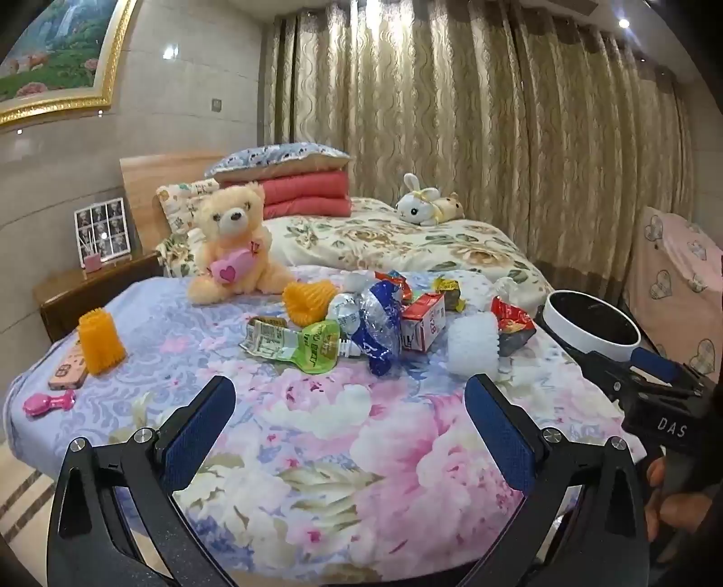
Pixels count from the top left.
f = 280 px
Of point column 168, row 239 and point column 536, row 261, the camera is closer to point column 168, row 239.
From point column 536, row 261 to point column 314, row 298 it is one thousand seven hundred sixty millimetres.
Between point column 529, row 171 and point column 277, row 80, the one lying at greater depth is point column 277, row 80.
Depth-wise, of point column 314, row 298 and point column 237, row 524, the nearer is point column 237, row 524.
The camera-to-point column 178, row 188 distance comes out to one thousand fifty-eight millimetres.
